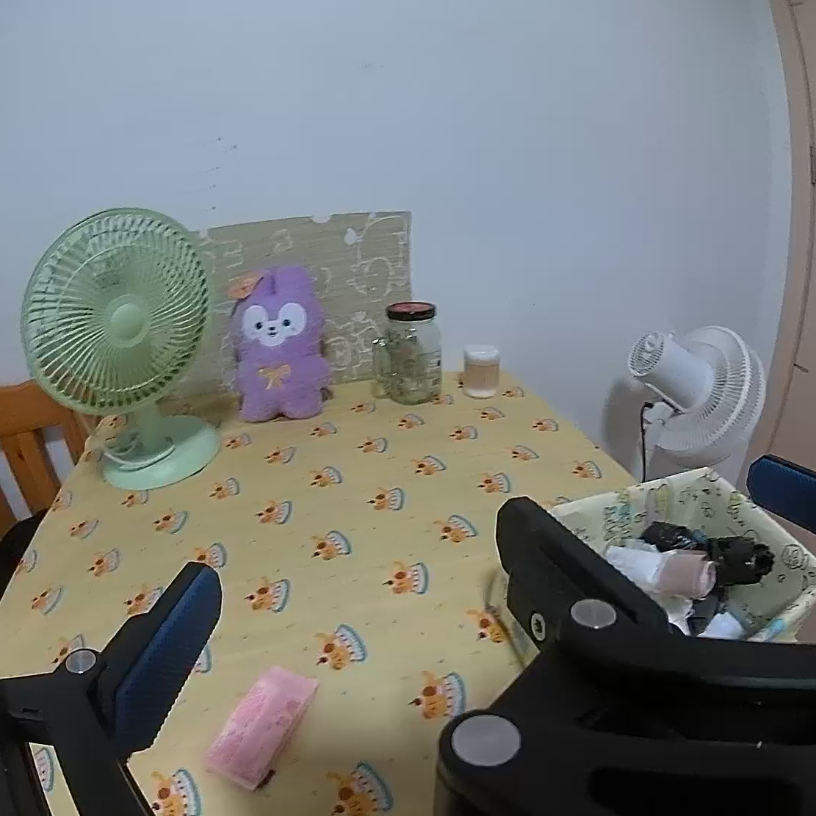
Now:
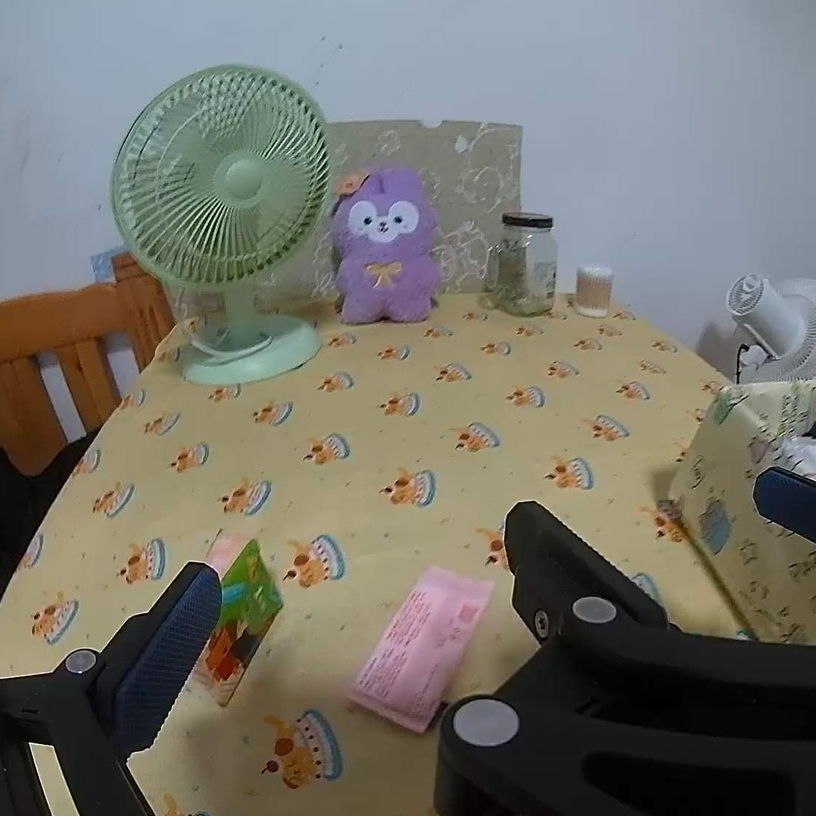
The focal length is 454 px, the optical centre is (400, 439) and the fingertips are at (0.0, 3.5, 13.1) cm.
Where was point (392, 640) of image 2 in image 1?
[235, 722]
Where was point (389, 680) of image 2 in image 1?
[231, 752]
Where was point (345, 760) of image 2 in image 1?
[203, 805]
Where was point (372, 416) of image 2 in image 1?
[249, 525]
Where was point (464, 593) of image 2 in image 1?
[292, 690]
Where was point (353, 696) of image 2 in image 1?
[207, 762]
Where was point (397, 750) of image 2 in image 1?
[237, 801]
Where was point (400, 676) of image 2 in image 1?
[239, 749]
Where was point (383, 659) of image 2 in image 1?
[228, 736]
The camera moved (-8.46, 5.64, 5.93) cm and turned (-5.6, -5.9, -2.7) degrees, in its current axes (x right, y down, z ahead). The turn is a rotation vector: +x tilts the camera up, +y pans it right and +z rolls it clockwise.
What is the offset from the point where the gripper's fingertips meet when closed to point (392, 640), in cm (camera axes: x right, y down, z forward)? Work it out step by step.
In image 1: (235, 722)
Lens distortion: too large to triangulate
Estimated depth ≈ 20.4 cm
Right of the camera ≈ -0.4 cm
Down from the camera ≈ 9.7 cm
Offset = (right, down, depth) − fingertips = (-0.4, 9.7, 20.4) − (0.0, 3.5, 13.1) = (-0.4, 6.2, 7.3) cm
Between the fingers? no
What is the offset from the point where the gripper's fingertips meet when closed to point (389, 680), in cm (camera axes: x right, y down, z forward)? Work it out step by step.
In image 1: (231, 752)
Lens distortion: too large to triangulate
Estimated depth ≈ 18.7 cm
Right of the camera ≈ -0.5 cm
Down from the camera ≈ 11.0 cm
Offset = (right, down, depth) − fingertips = (-0.5, 11.0, 18.7) − (0.0, 3.5, 13.1) = (-0.5, 7.5, 5.6) cm
Between the fingers? no
